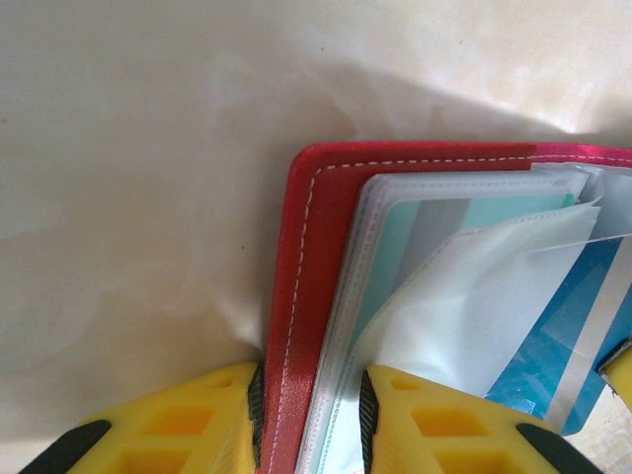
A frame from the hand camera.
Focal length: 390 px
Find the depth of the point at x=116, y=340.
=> Somewhere near 7.3 cm.
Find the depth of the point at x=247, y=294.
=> Somewhere near 7.9 cm.
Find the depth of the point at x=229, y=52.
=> Somewhere near 5.5 cm.
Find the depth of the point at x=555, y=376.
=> Somewhere near 11.9 cm.
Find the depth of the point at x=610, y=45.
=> Somewhere near 8.2 cm.
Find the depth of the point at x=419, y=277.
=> Somewhere near 7.8 cm.
